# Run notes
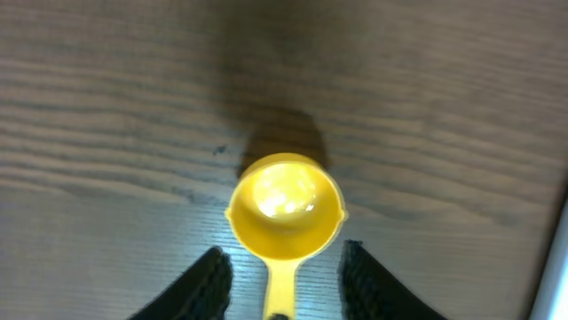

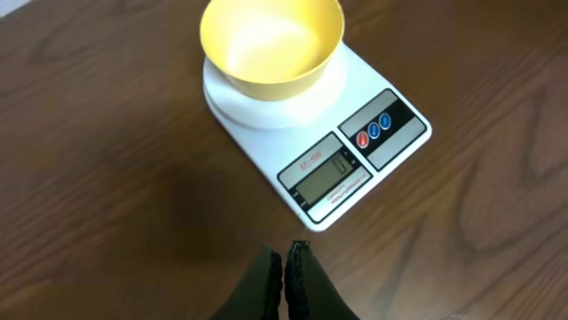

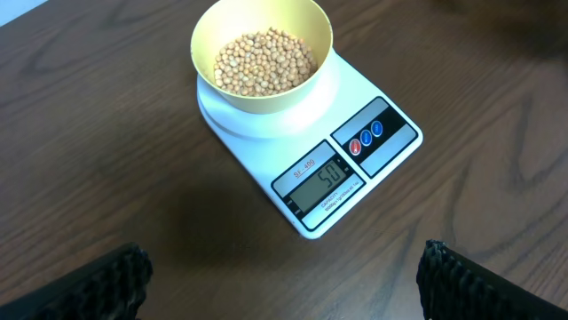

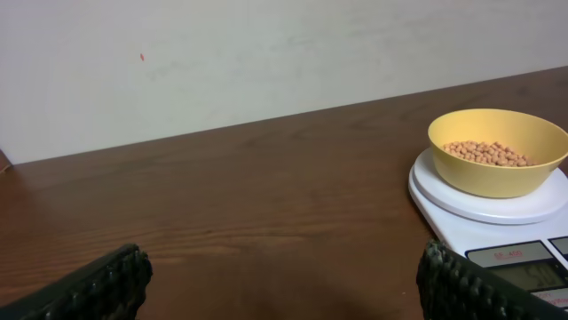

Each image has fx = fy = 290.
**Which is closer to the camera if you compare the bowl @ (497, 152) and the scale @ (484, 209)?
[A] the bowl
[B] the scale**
B

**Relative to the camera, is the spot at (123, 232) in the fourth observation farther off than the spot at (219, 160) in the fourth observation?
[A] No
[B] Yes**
A

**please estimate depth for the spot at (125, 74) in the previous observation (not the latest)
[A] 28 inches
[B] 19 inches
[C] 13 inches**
C

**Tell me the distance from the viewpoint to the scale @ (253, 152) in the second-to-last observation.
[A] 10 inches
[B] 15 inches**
A

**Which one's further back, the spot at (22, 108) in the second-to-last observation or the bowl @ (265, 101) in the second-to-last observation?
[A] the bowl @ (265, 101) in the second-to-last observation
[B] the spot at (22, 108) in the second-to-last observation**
B

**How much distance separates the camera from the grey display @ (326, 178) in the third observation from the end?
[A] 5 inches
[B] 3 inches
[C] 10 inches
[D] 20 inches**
C

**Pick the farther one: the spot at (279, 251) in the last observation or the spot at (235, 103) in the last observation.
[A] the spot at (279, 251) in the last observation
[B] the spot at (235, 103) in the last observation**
B

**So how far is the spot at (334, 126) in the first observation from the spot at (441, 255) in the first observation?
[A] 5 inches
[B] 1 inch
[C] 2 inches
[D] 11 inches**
A

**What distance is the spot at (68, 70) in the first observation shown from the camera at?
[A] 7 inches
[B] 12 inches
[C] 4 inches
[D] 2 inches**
A

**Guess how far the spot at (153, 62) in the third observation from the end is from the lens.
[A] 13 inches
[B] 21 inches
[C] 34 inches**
A

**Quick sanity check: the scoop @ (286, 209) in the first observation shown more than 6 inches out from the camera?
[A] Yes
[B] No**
A

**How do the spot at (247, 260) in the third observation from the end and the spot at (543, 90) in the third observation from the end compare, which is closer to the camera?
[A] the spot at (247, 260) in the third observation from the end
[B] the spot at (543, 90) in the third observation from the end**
A

